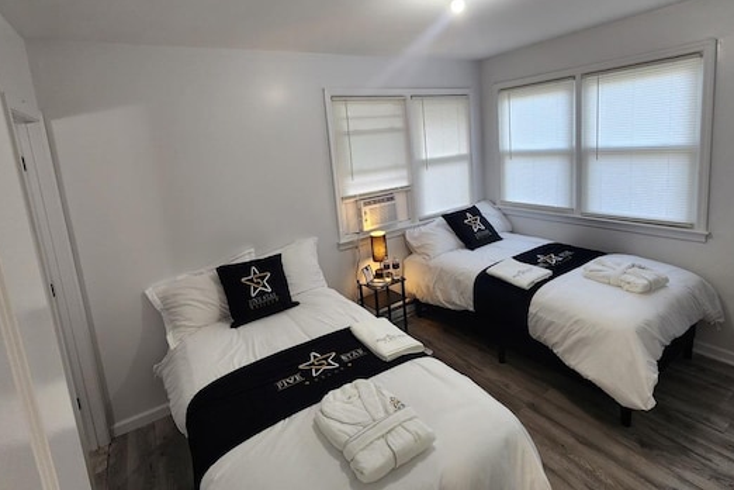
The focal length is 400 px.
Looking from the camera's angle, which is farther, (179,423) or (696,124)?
(696,124)

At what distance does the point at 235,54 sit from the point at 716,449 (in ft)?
12.4

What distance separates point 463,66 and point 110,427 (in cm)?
429

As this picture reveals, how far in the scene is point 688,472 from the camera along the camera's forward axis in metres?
2.06

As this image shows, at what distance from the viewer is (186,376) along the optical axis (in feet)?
6.99

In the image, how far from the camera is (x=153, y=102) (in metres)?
2.57

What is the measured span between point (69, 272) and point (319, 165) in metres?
1.86

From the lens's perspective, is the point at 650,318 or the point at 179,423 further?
the point at 650,318

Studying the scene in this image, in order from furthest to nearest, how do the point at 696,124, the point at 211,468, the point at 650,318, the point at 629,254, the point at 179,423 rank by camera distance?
the point at 629,254 > the point at 696,124 > the point at 650,318 > the point at 179,423 > the point at 211,468

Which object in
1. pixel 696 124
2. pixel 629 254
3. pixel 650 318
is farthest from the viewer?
pixel 629 254

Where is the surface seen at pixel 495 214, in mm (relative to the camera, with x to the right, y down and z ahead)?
(1370, -330, 4252)

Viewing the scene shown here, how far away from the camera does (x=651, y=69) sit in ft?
9.58

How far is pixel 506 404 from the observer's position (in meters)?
2.63

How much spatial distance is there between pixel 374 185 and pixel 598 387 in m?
2.29

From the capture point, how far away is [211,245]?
9.55 ft

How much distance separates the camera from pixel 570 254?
336 cm

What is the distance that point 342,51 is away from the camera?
10.4 feet

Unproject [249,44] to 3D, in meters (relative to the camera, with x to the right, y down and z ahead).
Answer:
(-0.82, -1.40, 2.73)

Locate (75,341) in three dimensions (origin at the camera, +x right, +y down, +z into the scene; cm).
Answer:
(-175, 57, 243)

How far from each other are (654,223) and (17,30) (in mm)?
4314

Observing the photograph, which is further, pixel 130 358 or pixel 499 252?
pixel 499 252

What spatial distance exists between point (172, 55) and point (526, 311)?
2944mm

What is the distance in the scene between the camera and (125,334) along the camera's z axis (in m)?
2.66
